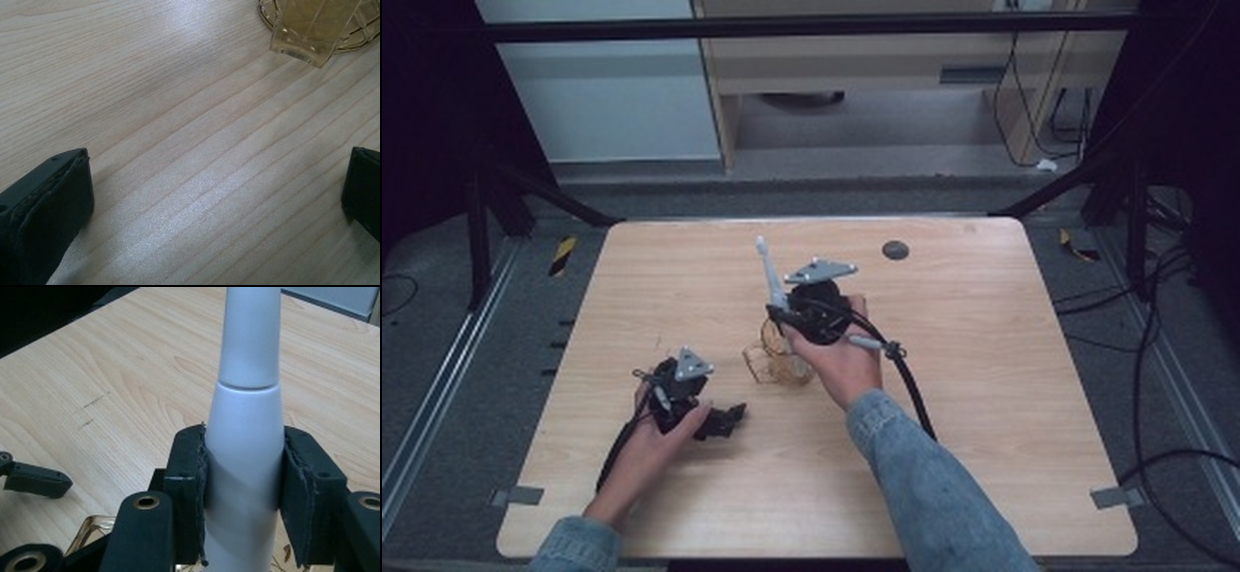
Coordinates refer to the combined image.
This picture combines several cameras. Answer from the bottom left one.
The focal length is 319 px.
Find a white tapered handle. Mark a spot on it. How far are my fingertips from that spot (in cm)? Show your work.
Where the fingertips would meet: at (237, 450), depth ≈ 11.2 cm
White tapered handle: at (244, 403), depth ≈ 8.1 cm
Ahead = object depth - fingertip depth = 8.1 - 11.2 = -3.1 cm
Right of the fingertips ≈ -0.1 cm
Down from the fingertips ≈ -1.4 cm
Distance = sqrt(ahead^2 + right^2 + down^2) = sqrt((-3.1)^2 + (-0.1)^2 + (-1.4)^2) = 3.4 cm
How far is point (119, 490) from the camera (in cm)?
24.4
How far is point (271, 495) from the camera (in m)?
0.092
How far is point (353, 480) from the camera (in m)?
0.235
